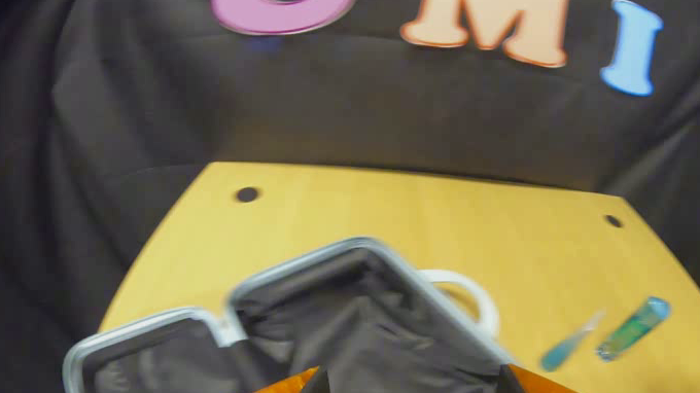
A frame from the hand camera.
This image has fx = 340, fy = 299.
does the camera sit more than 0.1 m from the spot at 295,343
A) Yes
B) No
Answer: A
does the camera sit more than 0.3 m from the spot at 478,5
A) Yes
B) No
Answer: A
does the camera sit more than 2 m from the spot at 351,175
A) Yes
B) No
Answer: B
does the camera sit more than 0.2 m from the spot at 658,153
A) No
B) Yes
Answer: B
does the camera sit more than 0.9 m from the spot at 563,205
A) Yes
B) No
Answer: B
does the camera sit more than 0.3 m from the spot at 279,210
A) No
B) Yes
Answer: B
